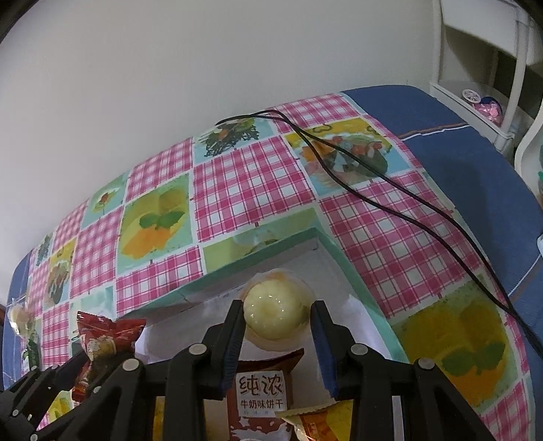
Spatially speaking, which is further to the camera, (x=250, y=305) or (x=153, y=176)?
(x=153, y=176)

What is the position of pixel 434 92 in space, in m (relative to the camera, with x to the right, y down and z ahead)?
(0.351, -0.297, 0.350)

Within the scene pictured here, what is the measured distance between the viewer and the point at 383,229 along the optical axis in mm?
185

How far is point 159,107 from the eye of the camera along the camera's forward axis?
0.30 meters

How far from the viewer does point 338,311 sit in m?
0.15

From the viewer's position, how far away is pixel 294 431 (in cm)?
9.2

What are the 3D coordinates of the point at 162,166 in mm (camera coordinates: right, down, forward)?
(-166, -86, 316)

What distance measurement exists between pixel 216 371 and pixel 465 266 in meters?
0.20

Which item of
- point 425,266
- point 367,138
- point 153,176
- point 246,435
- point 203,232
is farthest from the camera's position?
point 153,176

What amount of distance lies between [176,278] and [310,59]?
36.9 centimetres

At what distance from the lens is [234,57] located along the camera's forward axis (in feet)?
0.91

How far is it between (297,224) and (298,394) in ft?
0.47

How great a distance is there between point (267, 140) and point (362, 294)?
225 millimetres

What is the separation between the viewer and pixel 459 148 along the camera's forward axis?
22.3 cm

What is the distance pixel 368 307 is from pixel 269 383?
8.1cm

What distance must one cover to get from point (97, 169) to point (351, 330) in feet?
1.50

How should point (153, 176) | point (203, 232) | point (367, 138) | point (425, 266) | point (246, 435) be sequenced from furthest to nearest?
point (153, 176) → point (367, 138) → point (203, 232) → point (425, 266) → point (246, 435)

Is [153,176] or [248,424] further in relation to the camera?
[153,176]

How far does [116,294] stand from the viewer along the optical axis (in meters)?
0.21

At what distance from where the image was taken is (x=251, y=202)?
0.23 metres

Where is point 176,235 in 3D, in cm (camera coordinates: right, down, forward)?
(-10.2, 1.5, 23.2)

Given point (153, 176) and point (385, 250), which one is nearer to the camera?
point (385, 250)

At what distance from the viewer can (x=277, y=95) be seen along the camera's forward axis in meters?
0.34
